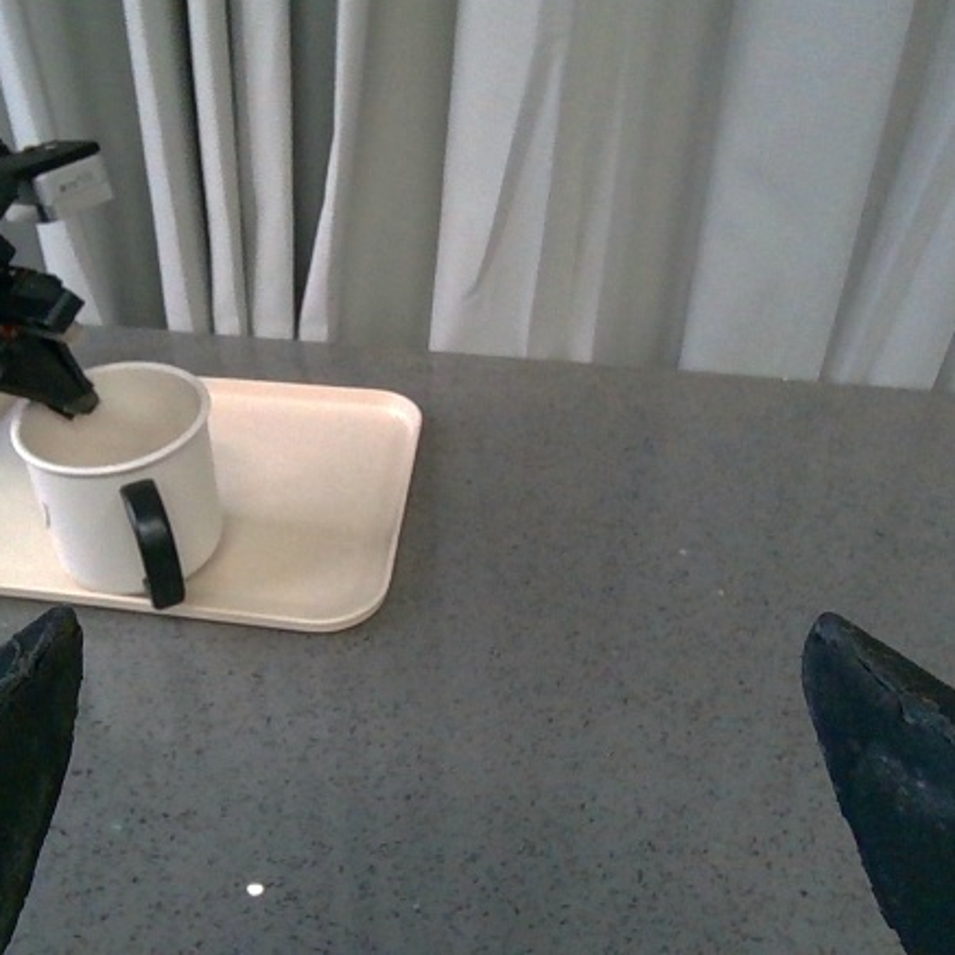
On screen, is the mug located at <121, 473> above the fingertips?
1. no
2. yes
2.
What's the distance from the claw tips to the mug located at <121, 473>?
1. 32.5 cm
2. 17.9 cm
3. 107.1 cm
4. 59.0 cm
1.
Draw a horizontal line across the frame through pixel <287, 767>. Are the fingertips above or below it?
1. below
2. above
2.
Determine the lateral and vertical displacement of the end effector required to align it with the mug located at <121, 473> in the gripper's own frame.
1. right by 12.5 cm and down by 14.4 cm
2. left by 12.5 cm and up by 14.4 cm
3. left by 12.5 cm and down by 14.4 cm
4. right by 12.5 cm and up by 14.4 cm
3.
